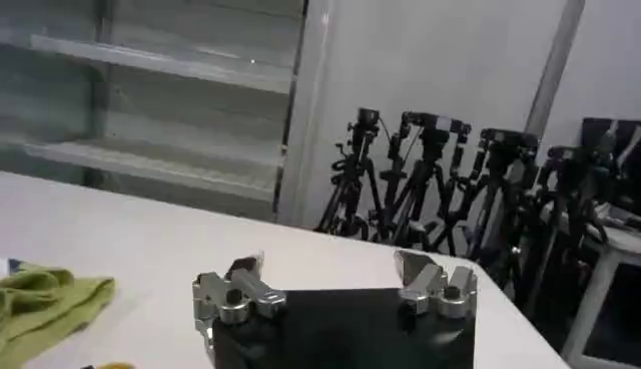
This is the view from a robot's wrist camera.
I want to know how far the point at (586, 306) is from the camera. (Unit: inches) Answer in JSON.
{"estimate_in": 47.6}
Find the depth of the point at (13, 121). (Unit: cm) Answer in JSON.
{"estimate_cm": 111.6}
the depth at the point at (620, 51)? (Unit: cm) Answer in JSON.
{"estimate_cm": 150.5}
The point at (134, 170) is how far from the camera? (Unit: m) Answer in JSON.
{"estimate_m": 1.142}
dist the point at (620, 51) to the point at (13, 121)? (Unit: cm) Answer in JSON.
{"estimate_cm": 247.4}
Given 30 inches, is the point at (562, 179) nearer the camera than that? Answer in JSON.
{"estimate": false}
